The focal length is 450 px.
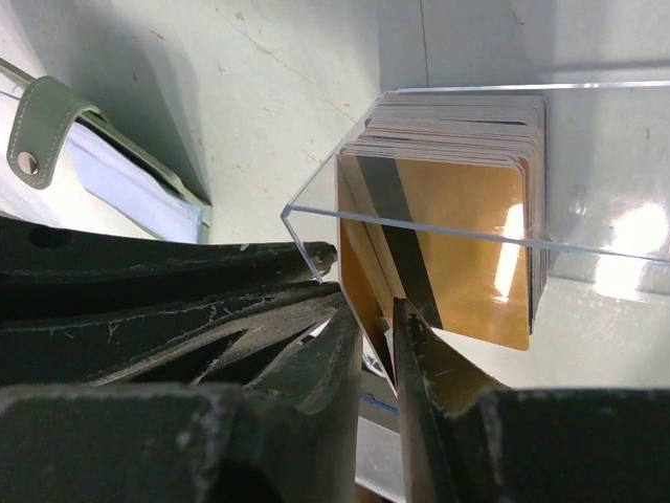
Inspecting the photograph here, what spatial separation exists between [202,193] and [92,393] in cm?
25.3

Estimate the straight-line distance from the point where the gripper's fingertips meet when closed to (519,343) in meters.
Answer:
0.054

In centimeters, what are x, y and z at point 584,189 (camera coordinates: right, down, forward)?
(8.4, -2.1, 14.3)

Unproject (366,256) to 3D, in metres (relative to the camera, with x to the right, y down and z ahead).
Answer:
(0.010, 0.001, 0.137)

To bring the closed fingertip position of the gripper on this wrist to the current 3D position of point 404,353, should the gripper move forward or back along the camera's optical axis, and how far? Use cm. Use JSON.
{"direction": "back", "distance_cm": 5.1}

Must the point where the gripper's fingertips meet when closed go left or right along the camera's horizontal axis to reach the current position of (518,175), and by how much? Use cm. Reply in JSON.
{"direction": "right", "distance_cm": 3.2}

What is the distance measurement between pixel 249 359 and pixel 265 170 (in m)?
0.109

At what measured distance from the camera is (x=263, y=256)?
0.139m

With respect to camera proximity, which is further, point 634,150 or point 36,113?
point 36,113

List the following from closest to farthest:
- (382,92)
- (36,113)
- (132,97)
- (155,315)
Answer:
(155,315) < (382,92) < (36,113) < (132,97)

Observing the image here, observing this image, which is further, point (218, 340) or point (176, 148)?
point (176, 148)

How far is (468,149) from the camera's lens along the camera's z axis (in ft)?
0.388

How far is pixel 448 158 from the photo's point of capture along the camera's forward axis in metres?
0.117

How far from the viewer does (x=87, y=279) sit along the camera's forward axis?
119 millimetres

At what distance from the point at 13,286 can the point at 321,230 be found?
7.7 cm

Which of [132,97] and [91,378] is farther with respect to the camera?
[132,97]

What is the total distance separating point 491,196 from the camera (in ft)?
0.377

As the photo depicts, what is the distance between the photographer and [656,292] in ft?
0.524

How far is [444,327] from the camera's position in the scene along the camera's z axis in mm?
169

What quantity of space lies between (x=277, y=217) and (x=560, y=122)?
16.2cm

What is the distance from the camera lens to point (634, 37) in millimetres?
105

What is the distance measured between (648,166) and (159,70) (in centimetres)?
19.9

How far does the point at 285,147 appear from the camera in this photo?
0.207 m

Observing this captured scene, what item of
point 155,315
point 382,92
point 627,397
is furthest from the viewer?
point 382,92

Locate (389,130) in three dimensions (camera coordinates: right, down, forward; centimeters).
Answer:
(1.7, -3.6, 13.4)

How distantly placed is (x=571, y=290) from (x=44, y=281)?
183 mm

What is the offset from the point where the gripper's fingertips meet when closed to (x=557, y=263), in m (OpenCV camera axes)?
(0.076, -0.013, 0.026)
